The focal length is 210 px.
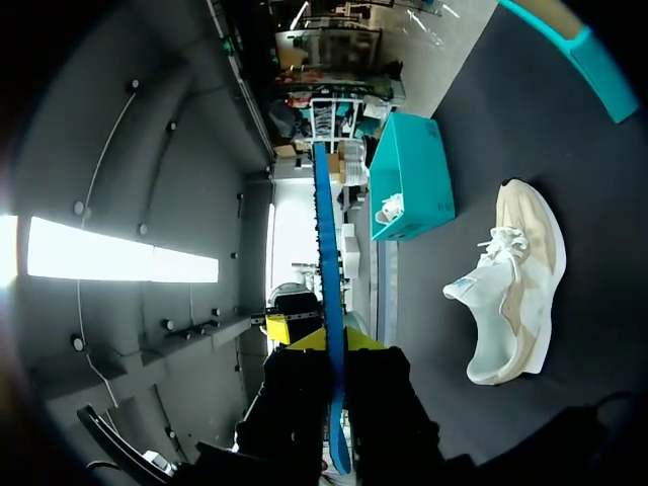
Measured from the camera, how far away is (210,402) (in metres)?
2.75

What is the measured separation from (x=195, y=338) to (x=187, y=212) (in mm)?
2014

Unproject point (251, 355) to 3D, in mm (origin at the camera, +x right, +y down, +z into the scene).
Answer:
(-2242, 2766, 4704)

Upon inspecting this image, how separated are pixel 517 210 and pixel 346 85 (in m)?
3.20

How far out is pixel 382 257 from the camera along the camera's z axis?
4.152 feet

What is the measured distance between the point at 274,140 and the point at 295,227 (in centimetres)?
218.0

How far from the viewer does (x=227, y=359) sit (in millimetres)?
3854

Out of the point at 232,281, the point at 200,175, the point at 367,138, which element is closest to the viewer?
the point at 367,138

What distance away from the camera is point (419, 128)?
47.3cm

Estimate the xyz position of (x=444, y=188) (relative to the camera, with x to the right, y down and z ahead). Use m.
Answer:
(0.258, -0.146, 0.452)

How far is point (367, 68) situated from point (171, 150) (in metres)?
3.28

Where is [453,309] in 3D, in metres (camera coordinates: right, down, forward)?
(0.280, 0.146, 0.450)

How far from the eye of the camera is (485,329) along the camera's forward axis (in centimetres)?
22.8

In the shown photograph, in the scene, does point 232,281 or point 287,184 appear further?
point 287,184

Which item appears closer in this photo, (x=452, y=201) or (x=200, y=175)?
(x=452, y=201)

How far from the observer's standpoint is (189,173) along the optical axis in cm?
272.8

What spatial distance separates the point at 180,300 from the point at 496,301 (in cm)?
367.1

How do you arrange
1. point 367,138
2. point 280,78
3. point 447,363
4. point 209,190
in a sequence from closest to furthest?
point 447,363 < point 367,138 < point 280,78 < point 209,190

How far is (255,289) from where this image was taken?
4.90 meters

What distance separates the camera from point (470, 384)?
323mm

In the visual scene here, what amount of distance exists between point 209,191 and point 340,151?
2.62 metres

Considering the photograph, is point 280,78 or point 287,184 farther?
point 287,184

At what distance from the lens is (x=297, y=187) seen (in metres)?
5.12
